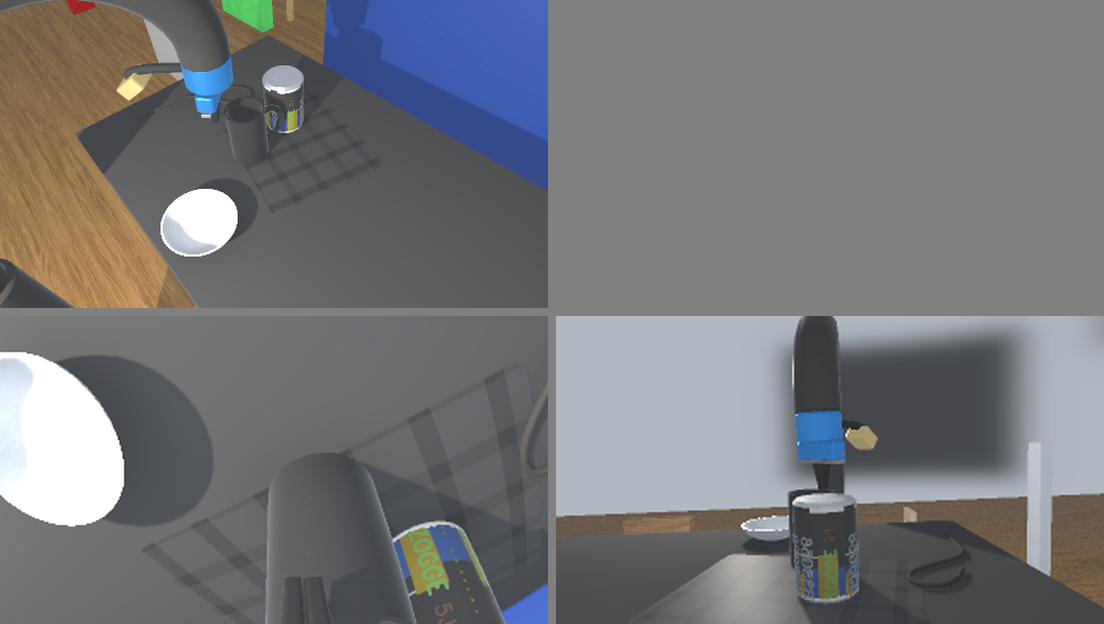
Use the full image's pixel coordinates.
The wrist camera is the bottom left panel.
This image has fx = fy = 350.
If we only count the gripper's forward direction, how far is the bowl at column 41, row 439 from the fingertips (inches)?

3.6in

hmm, the bowl at column 41, row 439... left of my hand or right?

left

left or right for the mug at column 343, row 550

right

The mug at column 343, row 550: still ahead of the fingertips after they advance 2in in the direction they face? (Y/N)

N

